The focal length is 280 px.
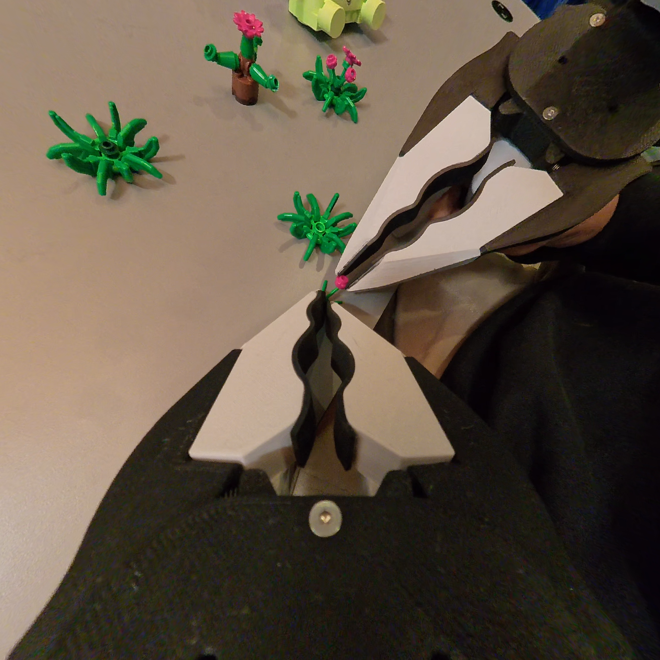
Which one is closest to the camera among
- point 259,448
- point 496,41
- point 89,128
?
point 259,448

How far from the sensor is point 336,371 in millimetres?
113

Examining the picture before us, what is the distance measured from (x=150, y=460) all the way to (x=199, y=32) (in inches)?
9.94

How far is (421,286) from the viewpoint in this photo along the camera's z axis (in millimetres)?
190

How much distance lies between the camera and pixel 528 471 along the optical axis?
0.431 feet

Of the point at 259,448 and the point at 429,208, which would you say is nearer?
the point at 259,448

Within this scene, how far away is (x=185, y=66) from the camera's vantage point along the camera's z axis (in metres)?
0.167

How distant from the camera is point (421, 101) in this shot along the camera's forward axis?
9.46 inches

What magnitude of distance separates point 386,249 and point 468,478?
157 millimetres

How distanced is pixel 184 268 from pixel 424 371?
120mm

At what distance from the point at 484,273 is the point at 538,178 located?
0.101 meters

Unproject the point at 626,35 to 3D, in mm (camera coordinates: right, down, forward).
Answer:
(122, -122, 114)

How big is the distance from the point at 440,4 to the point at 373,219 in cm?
35.1

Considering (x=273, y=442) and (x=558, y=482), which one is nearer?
(x=273, y=442)

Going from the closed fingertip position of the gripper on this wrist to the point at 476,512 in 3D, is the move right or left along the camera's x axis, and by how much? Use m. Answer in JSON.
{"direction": "right", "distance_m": 0.029}

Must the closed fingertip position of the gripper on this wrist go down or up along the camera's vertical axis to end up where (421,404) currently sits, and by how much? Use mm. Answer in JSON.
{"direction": "down", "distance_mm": 35}

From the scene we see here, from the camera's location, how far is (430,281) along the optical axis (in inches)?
7.63

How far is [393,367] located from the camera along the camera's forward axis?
0.298ft

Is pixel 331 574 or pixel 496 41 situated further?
pixel 496 41

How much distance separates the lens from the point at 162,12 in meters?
0.172

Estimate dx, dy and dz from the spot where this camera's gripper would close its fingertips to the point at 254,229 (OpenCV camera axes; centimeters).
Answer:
(-4.2, -4.2, 0.1)

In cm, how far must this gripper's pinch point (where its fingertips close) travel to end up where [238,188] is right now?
8.4

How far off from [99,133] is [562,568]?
21.6 cm

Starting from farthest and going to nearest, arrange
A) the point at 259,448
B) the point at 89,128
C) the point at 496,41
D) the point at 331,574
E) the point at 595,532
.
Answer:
the point at 496,41 > the point at 89,128 > the point at 595,532 > the point at 259,448 > the point at 331,574

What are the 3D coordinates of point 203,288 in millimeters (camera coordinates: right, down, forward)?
(-62, -20, 136)

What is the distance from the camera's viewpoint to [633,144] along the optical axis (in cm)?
11.2

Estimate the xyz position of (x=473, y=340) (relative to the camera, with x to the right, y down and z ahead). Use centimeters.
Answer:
(9.4, 0.7, 18.1)
